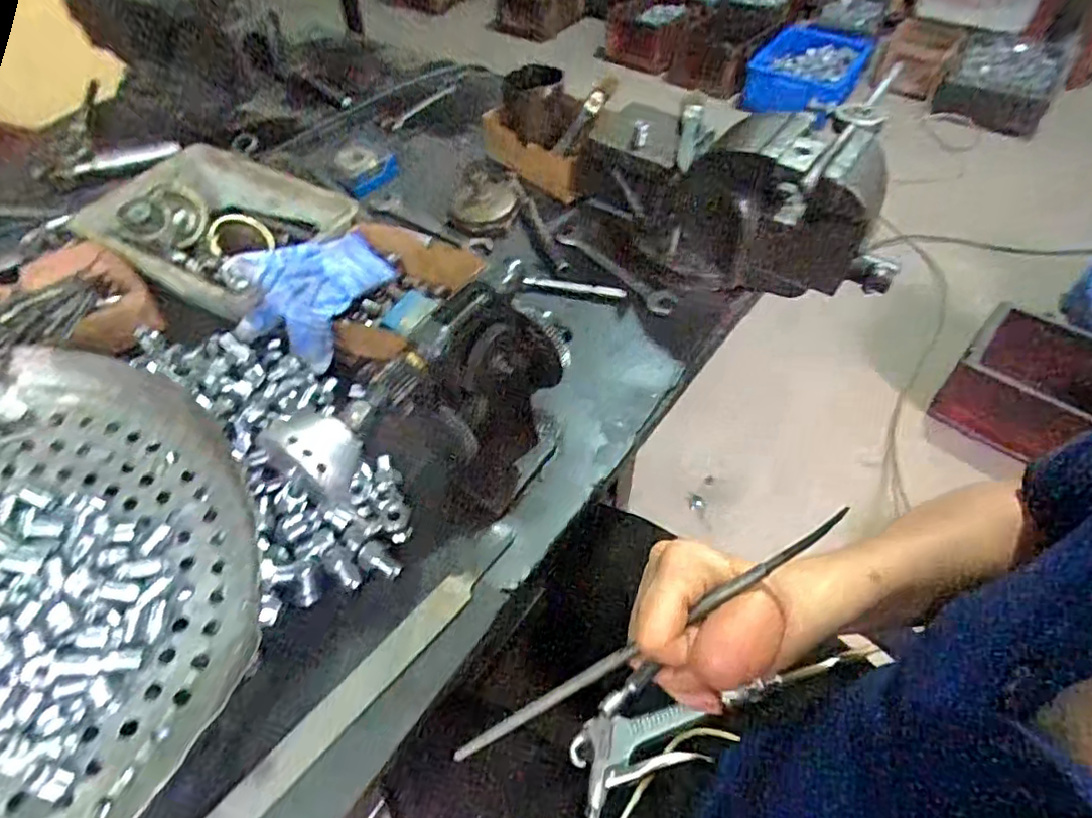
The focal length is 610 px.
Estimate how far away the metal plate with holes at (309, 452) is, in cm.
31.3
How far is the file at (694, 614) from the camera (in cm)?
29.3
